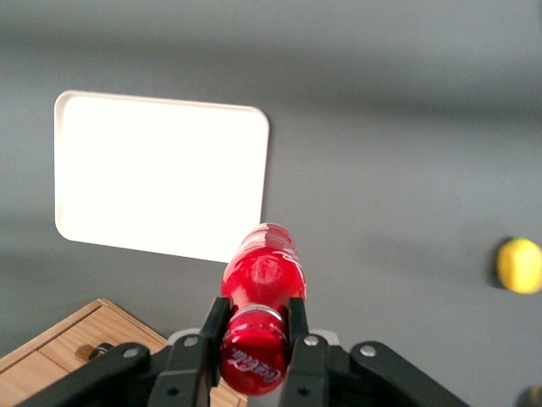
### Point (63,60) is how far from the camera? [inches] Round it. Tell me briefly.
Approximately 21 inches.

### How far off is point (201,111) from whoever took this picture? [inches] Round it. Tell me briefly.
Depth: 21 inches.

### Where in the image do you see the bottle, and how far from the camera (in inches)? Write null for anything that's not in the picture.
(263,274), 7 inches

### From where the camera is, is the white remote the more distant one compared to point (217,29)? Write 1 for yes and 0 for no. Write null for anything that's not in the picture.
null

